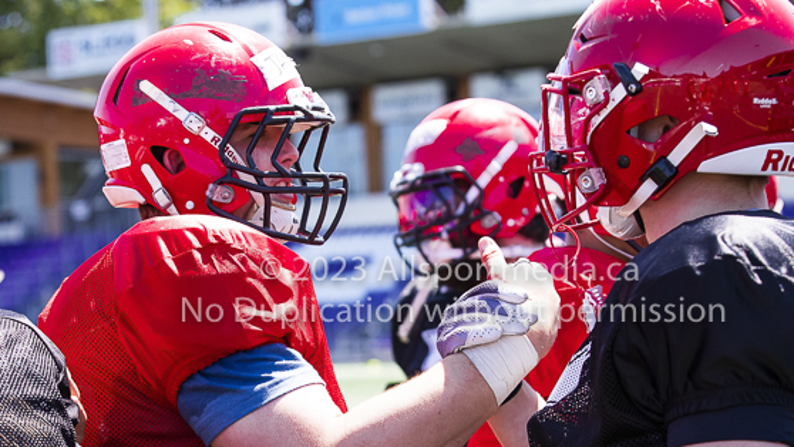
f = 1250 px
**Question:** How wide does the red football helmet seen at [202, 131] measure? No need to be exact.
**Answer:** 23 centimetres

**Question:** What is the depth value of the red football helmet seen at [202, 131]? No need to be exact.
**Answer:** 143 centimetres

